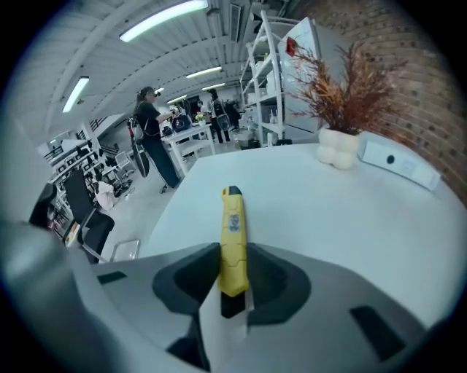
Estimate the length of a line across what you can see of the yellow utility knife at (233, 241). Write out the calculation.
True size ≈ 2.7 cm
Edge pixels: (220, 241), (246, 241)
Size in the image = 246 − 220 = 26 px
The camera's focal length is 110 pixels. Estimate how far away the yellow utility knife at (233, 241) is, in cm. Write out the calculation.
Depth = focal length × true size / size in the image = 110 × 2.7 / 26 = 11.4 cm
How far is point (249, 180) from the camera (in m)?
0.225
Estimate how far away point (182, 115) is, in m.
1.403
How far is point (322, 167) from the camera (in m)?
0.215
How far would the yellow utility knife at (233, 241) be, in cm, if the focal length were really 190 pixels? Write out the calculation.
Depth = focal length × true size / size in the image = 190 × 2.7 / 26 = 19.7 cm
